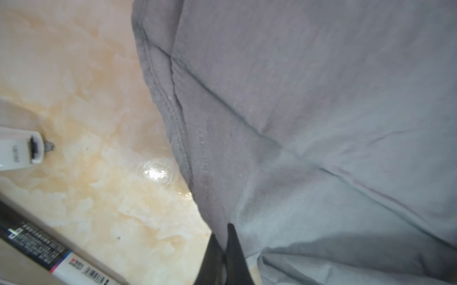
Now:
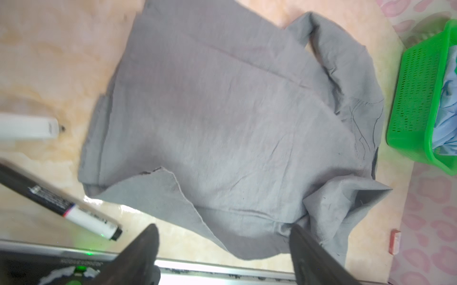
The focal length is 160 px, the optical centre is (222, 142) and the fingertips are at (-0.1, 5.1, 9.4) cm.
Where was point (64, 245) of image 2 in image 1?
out of view
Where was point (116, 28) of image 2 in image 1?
out of view
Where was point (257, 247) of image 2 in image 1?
out of view
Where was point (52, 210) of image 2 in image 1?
[37, 261]
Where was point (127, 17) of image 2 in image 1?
out of view
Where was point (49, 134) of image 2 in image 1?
[15, 164]
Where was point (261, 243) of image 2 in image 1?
out of view
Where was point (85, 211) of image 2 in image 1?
[79, 267]
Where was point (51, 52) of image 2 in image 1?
[28, 24]
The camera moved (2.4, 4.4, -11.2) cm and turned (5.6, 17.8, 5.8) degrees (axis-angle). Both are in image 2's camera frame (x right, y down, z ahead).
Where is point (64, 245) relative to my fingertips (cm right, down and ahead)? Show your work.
Same point in image 1: out of view, so can't triangulate
Depth by eye ≈ 19.6 cm
Right of the camera ≈ -19.4 cm
Down from the camera ≈ 11.9 cm
Offset = (right, down, depth) − fingertips = (-19.4, 11.9, 19.6) − (-0.1, 5.1, 9.4) = (-19.3, 6.8, 10.2) cm
Between the fingers? no
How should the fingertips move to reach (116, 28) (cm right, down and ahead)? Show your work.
Same point in image 1: out of view, so can't triangulate
Depth by eye ≈ 20.6 cm
Right of the camera ≈ -13.7 cm
Down from the camera ≈ -13.8 cm
Offset = (right, down, depth) − fingertips = (-13.7, -13.8, 20.6) − (-0.1, 5.1, 9.4) = (-13.6, -18.9, 11.2) cm
Between the fingers? no
